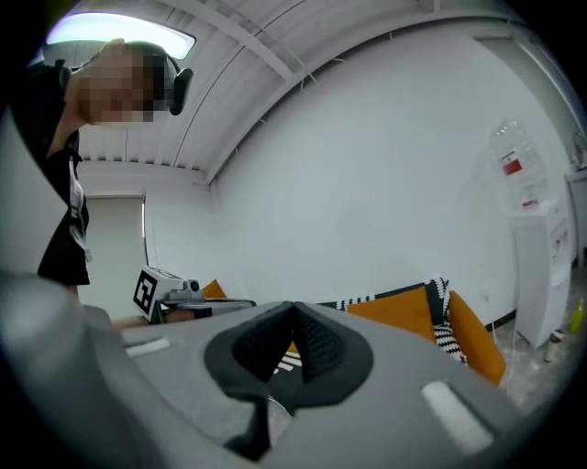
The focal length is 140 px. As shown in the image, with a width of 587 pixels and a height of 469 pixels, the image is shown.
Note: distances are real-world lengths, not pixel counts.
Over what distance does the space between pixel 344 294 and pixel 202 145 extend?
8.398ft

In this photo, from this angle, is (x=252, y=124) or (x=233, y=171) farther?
(x=233, y=171)

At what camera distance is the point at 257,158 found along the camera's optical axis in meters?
1.57

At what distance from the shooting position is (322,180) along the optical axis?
1157 mm

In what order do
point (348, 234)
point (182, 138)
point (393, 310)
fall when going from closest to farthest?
point (393, 310) < point (348, 234) < point (182, 138)

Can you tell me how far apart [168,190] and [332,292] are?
2.53 m

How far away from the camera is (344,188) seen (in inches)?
41.73

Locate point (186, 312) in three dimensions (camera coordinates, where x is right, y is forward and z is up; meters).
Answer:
(-0.127, 0.126, -0.095)

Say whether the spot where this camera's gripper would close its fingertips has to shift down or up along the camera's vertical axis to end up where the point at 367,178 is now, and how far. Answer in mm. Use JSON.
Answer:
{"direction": "up", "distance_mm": 474}

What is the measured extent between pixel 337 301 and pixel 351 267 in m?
0.35

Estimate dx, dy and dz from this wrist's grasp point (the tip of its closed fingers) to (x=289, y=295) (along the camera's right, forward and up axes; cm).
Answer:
(-4.1, 128.5, -61.4)

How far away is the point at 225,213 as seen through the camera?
6.417 ft

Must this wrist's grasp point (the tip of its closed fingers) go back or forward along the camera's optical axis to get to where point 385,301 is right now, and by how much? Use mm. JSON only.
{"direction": "forward", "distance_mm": 679}

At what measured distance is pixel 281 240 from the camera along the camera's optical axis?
4.640ft

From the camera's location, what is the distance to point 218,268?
5.792 feet

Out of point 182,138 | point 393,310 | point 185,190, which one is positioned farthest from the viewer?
point 185,190

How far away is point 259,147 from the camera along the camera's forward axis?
61.10 inches

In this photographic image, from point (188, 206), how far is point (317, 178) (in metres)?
1.87

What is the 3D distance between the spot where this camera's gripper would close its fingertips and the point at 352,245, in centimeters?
104.9

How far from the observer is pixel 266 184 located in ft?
4.91

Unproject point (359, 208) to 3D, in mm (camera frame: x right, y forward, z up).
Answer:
(510, 1002, 188)

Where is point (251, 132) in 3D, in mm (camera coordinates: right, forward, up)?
(-583, 1628, 1392)

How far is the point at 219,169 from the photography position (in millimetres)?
2048

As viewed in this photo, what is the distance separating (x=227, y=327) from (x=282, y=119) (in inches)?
74.65

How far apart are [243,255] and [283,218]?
804 mm

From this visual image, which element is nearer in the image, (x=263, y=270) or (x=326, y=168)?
(x=326, y=168)

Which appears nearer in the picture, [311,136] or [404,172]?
[404,172]
